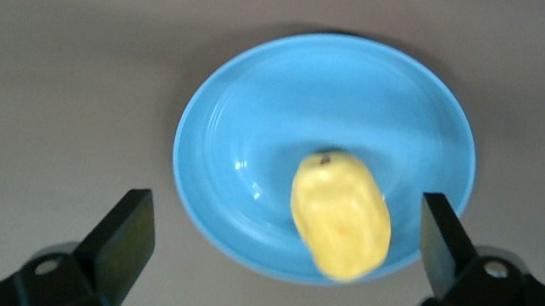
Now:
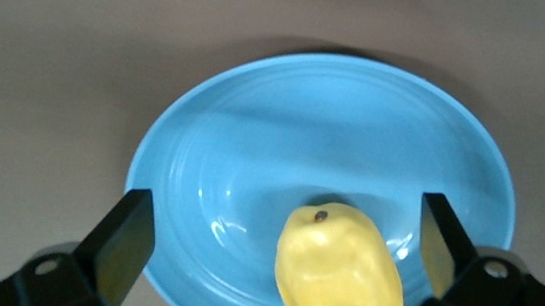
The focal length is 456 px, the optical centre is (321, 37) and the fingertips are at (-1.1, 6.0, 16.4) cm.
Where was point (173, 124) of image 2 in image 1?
[208, 94]
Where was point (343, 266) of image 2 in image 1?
[343, 196]
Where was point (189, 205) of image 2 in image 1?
[221, 158]
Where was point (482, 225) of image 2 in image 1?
[452, 169]
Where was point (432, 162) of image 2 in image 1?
[412, 120]
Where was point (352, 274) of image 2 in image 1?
[350, 202]
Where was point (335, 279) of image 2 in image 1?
[337, 207]
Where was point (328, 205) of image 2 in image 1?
[331, 153]
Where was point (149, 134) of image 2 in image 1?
[191, 101]
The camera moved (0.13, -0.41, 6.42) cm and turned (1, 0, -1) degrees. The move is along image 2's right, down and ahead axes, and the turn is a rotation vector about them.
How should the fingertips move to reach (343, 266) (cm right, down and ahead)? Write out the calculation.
Same point in image 1: (343, 196)
Lens distortion: small
Corrected for the turn = (343, 196) rotated by (-1, 0, 1) degrees = (340, 205)
Parallax in y = 205 − 266 = -61 px
Pixels from centre = 205 − 37 = 168 px
Depth = (focal length × move down − pixels from centre × move ahead) ÷ parallax = (456 × (-0.41) − 168 × 6.42) ÷ (-61) = (-186.96 − 1078.56) ÷ (-61) = -1265.52 ÷ (-61) = 20.7 cm
Right of the camera ≈ 1.0 cm
Down from the camera ≈ 10.5 cm
Offset = (right, down, depth) − fingertips = (1.0, 10.5, 20.7) − (-1.1, 6.0, 16.4) = (2.1, 4.5, 4.3) cm
Between the fingers? no
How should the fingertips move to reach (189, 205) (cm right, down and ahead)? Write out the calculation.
Same point in image 1: (221, 158)
Lens distortion: small
Corrected for the turn = (221, 158) rotated by (-1, 0, 1) degrees = (218, 165)
Parallax in y = 165 − 205 = -40 px
Pixels from centre = 165 − 37 = 128 px
Depth = (focal length × move down − pixels from centre × move ahead) ÷ parallax = (456 × (-0.41) − 128 × 6.42) ÷ (-40) = (-186.96 − 821.76) ÷ (-40) = -1008.72 ÷ (-40) = 25.2 cm
Right of the camera = (x − centre x) × depth ÷ focal length = (189 − 321) × 25.2 ÷ 456 = -7.3 cm
Down from the camera = (y − centre y) × depth ÷ focal length = (205 − 37) × 25.2 ÷ 456 = 9.3 cm
Offset = (right, down, depth) − fingertips = (-7.3, 9.3, 25.2) − (-1.1, 6.0, 16.4) = (-6.2, 3.3, 8.8) cm
Between the fingers? no
